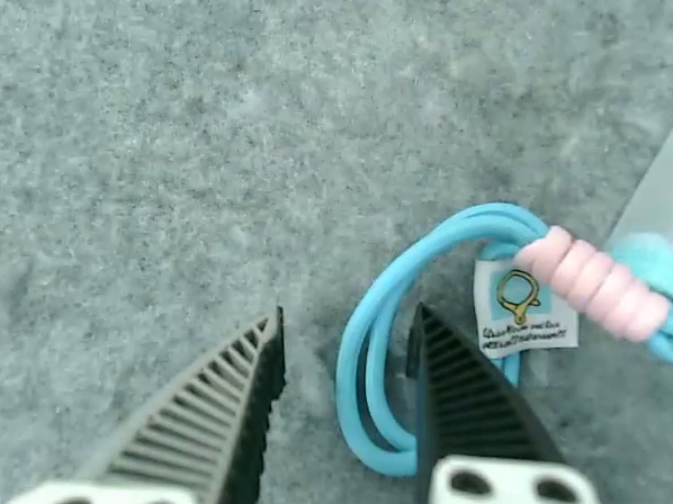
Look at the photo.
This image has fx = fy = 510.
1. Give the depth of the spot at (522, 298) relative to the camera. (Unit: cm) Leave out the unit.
14
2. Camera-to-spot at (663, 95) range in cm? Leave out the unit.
15
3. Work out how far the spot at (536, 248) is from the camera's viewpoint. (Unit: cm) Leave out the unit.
12
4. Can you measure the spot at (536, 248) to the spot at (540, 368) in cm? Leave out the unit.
4
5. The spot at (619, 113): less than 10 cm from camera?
no
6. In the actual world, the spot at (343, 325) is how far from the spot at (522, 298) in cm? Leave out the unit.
5
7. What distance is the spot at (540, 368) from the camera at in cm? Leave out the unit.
14
